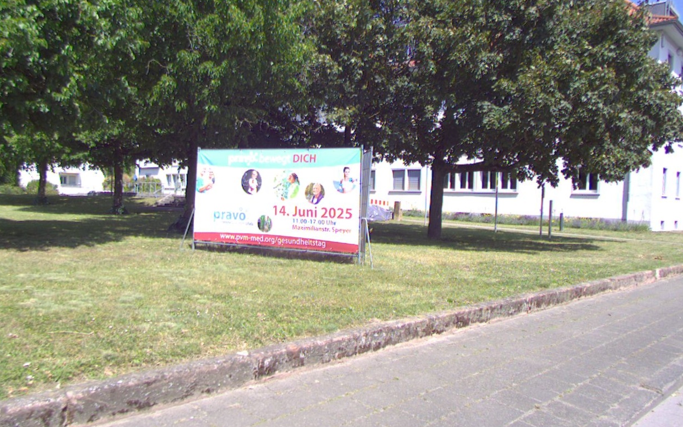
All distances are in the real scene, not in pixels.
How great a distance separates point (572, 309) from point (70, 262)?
7355mm

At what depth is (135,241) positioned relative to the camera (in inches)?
461

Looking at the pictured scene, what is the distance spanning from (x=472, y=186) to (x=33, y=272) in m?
32.4

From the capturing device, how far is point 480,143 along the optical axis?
15.2m

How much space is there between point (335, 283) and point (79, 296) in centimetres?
327

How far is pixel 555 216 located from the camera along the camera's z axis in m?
32.8

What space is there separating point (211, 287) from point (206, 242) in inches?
169

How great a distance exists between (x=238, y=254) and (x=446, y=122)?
8.27 meters

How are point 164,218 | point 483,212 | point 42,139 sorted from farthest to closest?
point 483,212 → point 42,139 → point 164,218

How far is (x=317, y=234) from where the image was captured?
9676 mm

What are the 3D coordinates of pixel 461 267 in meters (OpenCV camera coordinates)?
(1.99, 0.88, 9.61)

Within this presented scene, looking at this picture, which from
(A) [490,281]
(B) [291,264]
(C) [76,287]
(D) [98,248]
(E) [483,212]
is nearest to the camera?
(C) [76,287]

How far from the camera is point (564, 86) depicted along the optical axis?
43.1 ft

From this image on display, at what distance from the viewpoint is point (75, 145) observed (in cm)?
2882

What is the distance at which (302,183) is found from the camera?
382 inches

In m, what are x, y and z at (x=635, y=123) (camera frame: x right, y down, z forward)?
(7.25, -2.15, 14.71)

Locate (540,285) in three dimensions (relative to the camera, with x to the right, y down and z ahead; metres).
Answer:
(2.74, 0.97, 8.11)

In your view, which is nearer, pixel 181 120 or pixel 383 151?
pixel 181 120

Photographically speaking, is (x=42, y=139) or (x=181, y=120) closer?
(x=181, y=120)

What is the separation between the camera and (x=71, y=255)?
357 inches

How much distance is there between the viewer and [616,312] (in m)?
7.78

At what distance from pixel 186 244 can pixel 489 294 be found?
21.4 ft
